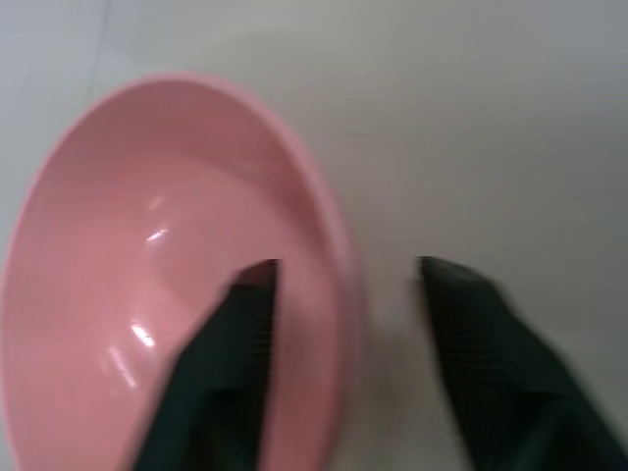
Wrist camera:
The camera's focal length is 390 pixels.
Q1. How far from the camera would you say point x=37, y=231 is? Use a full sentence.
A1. Seen from the camera, point x=37, y=231 lies at a depth of 6.1 inches.

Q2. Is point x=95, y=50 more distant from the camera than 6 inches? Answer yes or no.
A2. Yes

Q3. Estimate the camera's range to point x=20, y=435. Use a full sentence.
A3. Seen from the camera, point x=20, y=435 lies at a depth of 5.7 inches.

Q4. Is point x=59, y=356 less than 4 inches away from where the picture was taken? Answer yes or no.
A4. No

